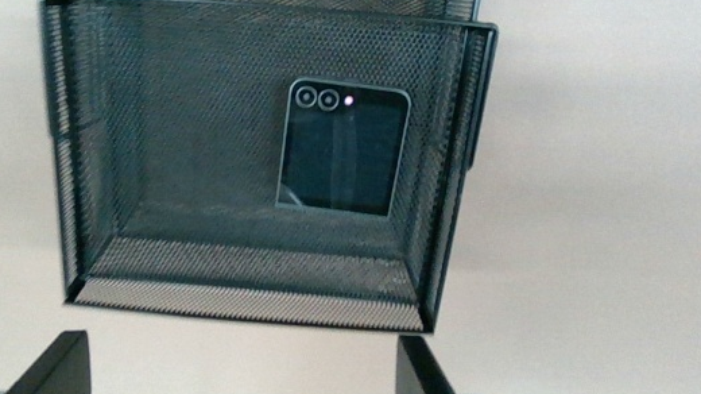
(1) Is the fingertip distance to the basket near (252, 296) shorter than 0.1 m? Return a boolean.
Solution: false
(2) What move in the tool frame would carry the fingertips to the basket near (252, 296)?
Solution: left: 0.008 m, then down: 0.059 m, then forward: 0.192 m
